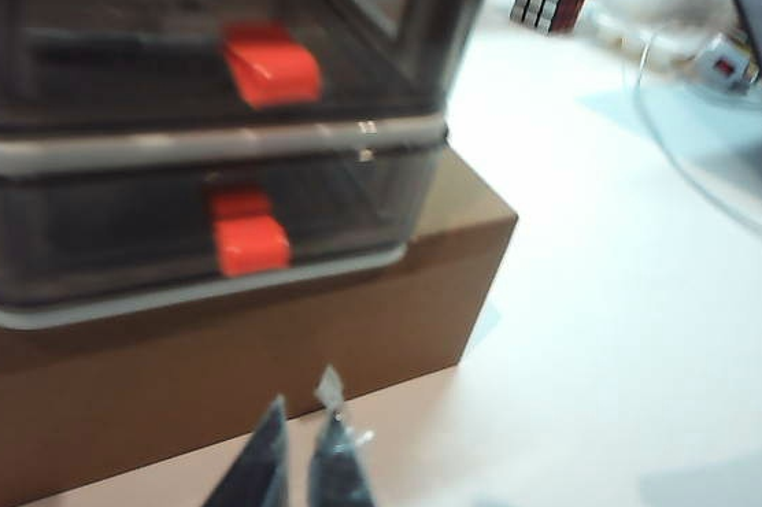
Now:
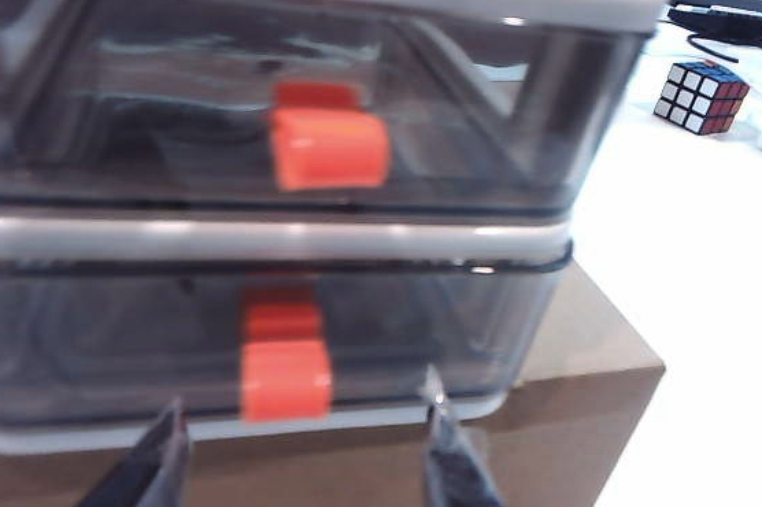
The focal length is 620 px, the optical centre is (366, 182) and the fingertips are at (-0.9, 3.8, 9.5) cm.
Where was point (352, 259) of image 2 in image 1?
[291, 155]
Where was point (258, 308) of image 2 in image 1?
[219, 198]
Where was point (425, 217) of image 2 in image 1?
[341, 119]
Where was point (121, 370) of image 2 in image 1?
[118, 254]
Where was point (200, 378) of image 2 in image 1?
[180, 255]
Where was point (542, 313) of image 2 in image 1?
[428, 185]
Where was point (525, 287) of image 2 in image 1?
[415, 165]
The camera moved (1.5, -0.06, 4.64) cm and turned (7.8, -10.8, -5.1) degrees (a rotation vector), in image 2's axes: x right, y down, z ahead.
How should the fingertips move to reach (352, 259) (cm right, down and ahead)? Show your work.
Same point in image 1: (291, 155)
Lens distortion: small
With the camera's turn undone = (291, 155) rotated by (-7.8, 10.8, 5.1) degrees = (407, 238)
Parallax in x = 407 − 352 = 55 px
Pixels from centre = 407 − 366 = 41 px
Depth = (focal length × move right − pixels from centre × move ahead) ÷ parallax = (620 × 1.5 − 41 × 4.64) ÷ 55 = (930 − 190.24) ÷ 55 = 739.76 ÷ 55 = 13.5 cm
Right of the camera = (x − centre x) × depth ÷ focal length = (352 − 366) × 13.5 ÷ 620 = -0.3 cm
Down from the camera = (y − centre y) × depth ÷ focal length = (259 − 182) × 13.5 ÷ 620 = 1.7 cm
Offset = (right, down, depth) − fingertips = (-0.3, 1.7, 13.5) − (-0.9, 3.8, 9.5) = (0.6, -2.1, 4.0) cm
Between the fingers? no
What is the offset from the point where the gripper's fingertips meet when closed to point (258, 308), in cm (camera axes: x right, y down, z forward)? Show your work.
Same point in image 1: (219, 198)
Lens distortion: small
With the camera's turn undone = (219, 198) rotated by (-7.8, 10.8, 5.1) degrees = (333, 274)
Parallax in x = 333 − 258 = 75 px
Pixels from centre = 333 − 366 = -33 px
Depth = (focal length × move right − pixels from centre × move ahead) ÷ parallax = (620 × 1.5 − (-33) × 4.64) ÷ 75 = (930 − (-153.12)) ÷ 75 = 1083.12 ÷ 75 = 14.4 cm
Right of the camera = (x − centre x) × depth ÷ focal length = (258 − 366) × 14.4 ÷ 620 = -2.5 cm
Down from the camera = (y − centre y) × depth ÷ focal length = (308 − 182) × 14.4 ÷ 620 = 2.9 cm
Offset = (right, down, depth) − fingertips = (-2.5, 2.9, 14.4) − (-0.9, 3.8, 9.5) = (-1.6, -0.9, 4.9) cm
Between the fingers? no
